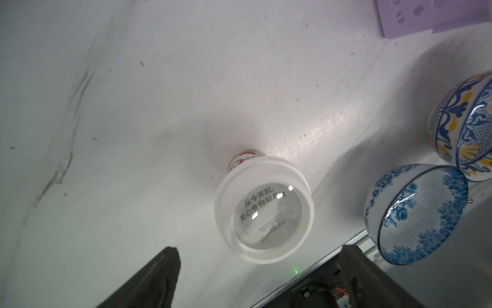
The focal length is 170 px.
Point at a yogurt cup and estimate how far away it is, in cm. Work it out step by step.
Position in the image: (264, 210)
Edges: (242, 257), (286, 160)
Size in the image = sqrt((286 - 242)^2 + (257 - 160)^2) = 107 px
Real size ≈ 6.7 cm
Distance = focal length * real size / size in the image = 170 * 6.7 / 107 = 10.6 cm
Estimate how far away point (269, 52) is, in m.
0.153
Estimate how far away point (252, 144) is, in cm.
17.5
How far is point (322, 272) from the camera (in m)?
0.251
